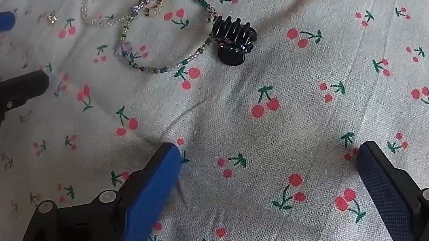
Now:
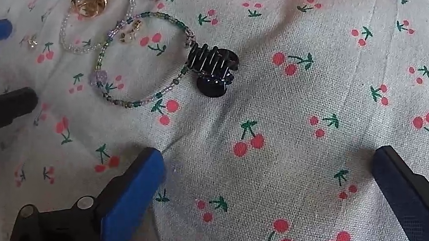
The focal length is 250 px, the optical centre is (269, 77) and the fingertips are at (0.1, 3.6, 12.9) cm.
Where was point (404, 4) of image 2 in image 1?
out of view
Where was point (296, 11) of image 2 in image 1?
out of view
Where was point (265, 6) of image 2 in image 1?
out of view
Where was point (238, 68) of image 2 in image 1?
[256, 40]
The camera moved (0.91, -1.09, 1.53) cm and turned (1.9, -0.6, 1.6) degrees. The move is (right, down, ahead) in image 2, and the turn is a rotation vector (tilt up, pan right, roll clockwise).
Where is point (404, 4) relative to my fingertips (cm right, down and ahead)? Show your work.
Same point in image 1: out of view, so can't triangulate
Depth ~ 14.1 cm
Right of the camera ~ 8.9 cm
Down from the camera ~ -4.8 cm
Offset = (right, down, depth) - fingertips = (8.9, -4.8, 14.1) - (0.1, 3.6, 12.9) = (8.8, -8.4, 1.2) cm
Would the fingertips close on that exact spot? no
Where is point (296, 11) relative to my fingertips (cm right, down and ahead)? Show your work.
Same point in image 1: out of view, so can't triangulate
Depth ~ 13.5 cm
Right of the camera = (x - centre x) * depth / focal length = (296 - 269) * 13.5 / 250 = 1.5 cm
Down from the camera = (y - centre y) * depth / focal length = (11 - 77) * 13.5 / 250 = -3.6 cm
Offset = (right, down, depth) - fingertips = (1.5, -3.6, 13.5) - (0.1, 3.6, 12.9) = (1.4, -7.2, 0.6) cm
Would the fingertips close on that exact spot? no
